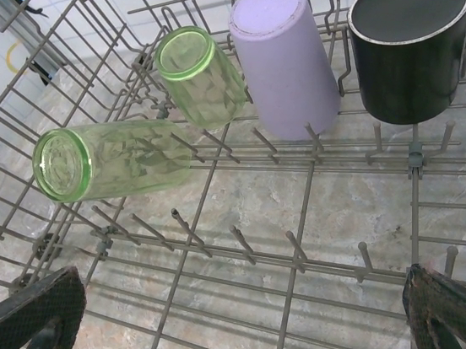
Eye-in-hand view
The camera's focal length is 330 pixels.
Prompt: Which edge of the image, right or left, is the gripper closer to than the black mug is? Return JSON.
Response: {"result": "left"}

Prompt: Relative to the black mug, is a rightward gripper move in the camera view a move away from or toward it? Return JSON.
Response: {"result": "toward"}

